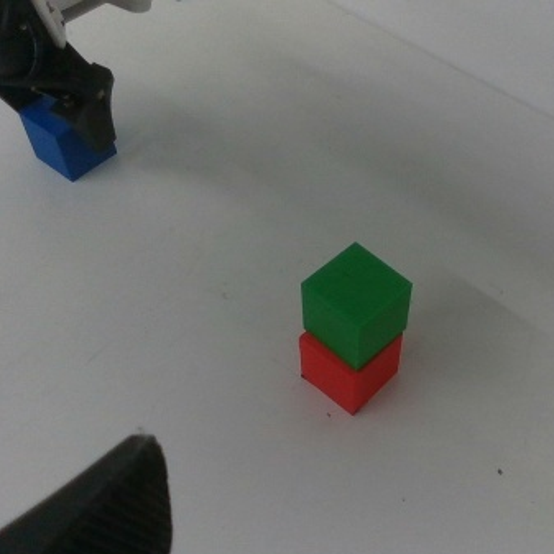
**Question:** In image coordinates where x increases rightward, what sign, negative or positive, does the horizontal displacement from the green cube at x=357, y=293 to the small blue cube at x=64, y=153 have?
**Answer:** Negative.

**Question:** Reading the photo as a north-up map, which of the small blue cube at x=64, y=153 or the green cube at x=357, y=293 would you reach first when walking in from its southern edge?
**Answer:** The green cube.

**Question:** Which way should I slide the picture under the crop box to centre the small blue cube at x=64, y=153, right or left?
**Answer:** Right.

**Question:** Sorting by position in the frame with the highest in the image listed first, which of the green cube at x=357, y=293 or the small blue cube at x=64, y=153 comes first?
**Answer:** The small blue cube.

